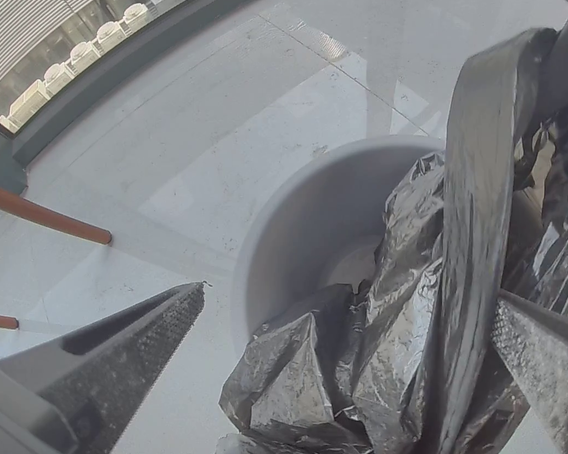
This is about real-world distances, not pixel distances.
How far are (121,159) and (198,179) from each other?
227 mm

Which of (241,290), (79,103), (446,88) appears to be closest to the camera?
(241,290)

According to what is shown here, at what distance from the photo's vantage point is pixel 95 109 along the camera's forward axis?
0.658 m

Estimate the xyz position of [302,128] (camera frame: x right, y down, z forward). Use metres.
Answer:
(0.032, -0.186, 0.519)

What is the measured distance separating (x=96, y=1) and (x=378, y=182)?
0.779 metres

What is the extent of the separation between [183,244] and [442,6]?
0.857 meters

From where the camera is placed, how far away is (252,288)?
0.670 feet

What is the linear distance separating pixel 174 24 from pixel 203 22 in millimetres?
82

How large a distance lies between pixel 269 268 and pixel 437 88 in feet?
1.660

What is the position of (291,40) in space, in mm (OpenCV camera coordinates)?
(6, -455, 608)

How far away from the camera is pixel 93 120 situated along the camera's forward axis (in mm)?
674

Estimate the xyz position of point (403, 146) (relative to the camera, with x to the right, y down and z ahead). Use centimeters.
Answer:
(8.7, -5.7, 19.1)

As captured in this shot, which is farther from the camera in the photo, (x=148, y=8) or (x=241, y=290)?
(x=148, y=8)

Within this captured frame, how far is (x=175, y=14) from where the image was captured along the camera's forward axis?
2.065 feet

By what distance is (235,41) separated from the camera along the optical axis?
2.149 ft

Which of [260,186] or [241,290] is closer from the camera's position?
[241,290]

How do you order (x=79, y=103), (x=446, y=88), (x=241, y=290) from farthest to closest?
(x=79, y=103)
(x=446, y=88)
(x=241, y=290)

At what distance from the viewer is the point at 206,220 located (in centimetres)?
50.6

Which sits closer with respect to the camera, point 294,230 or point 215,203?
point 294,230

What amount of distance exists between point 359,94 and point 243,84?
0.263m

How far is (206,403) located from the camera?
1.360ft

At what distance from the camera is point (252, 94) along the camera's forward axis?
57.5 cm

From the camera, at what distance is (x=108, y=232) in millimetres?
530
